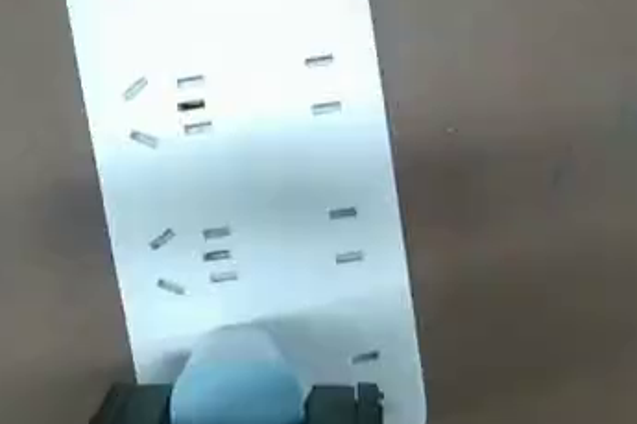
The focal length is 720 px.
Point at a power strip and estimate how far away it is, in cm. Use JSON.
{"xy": [228, 82], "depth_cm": 19.4}
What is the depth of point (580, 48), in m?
0.215
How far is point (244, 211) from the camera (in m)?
0.197
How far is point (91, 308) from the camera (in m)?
0.223
